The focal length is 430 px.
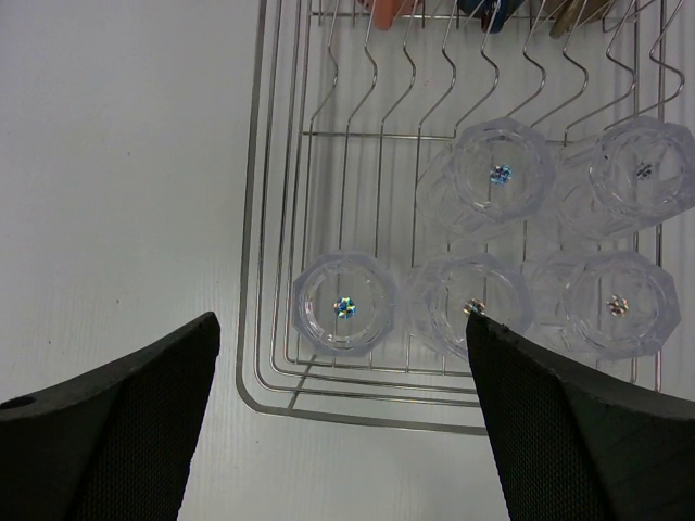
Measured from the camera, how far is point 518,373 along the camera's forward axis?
103 mm

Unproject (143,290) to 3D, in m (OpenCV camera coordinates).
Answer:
(-0.183, 0.026, 0.383)

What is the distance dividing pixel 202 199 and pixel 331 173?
0.394 feet

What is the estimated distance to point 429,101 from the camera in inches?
14.92

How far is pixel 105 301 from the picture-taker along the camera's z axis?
1.263ft

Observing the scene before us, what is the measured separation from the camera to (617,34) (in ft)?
1.196

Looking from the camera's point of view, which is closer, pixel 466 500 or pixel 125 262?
pixel 466 500

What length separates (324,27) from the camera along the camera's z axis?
15.32 inches

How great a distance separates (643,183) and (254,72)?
0.324 metres

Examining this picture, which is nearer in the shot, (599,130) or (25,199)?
(599,130)

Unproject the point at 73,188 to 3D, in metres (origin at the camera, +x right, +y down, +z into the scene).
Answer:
(-0.255, -0.069, 0.394)

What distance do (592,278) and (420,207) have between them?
156mm

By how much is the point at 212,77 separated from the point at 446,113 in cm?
21.8

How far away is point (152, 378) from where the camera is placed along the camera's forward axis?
98mm

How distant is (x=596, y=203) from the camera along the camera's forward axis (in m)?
0.258

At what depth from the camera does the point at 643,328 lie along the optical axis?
0.248 metres
